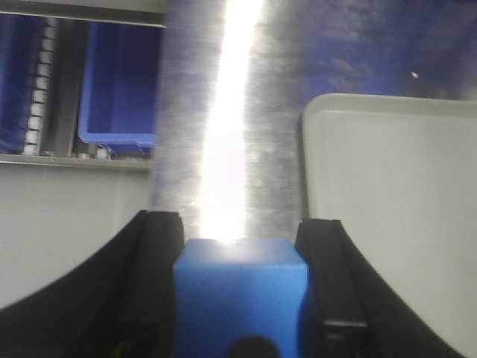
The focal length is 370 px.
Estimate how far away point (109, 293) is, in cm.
7.3
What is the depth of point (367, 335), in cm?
7.0
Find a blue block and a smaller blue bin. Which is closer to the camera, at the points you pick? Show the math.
Blue block: at (239, 289), depth ≈ 8.5 cm
Smaller blue bin: at (121, 71), depth ≈ 92.0 cm
Compare the depths: 8.5 < 92.0
Closer to the camera: blue block
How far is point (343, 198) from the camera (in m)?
0.315
